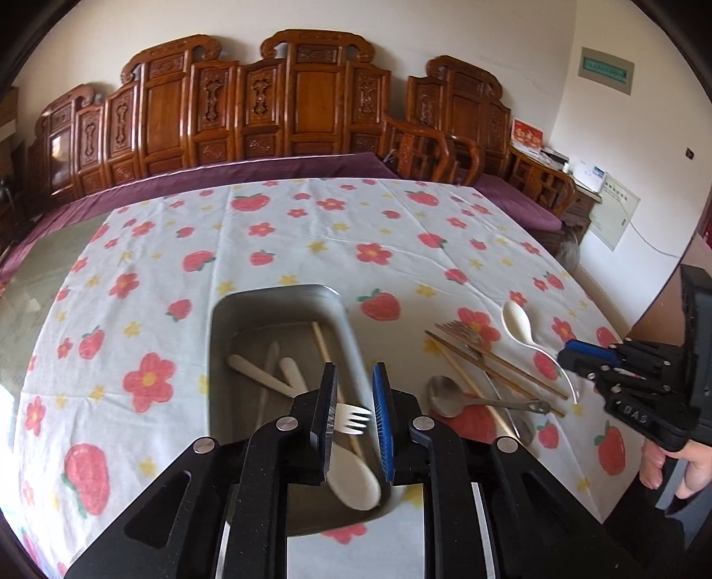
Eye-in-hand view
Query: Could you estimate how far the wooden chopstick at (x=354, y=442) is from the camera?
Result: Roughly 210 mm
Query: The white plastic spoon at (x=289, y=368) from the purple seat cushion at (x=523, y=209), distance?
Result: Roughly 1123 mm
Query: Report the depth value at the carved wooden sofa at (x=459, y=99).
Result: Roughly 1089 mm
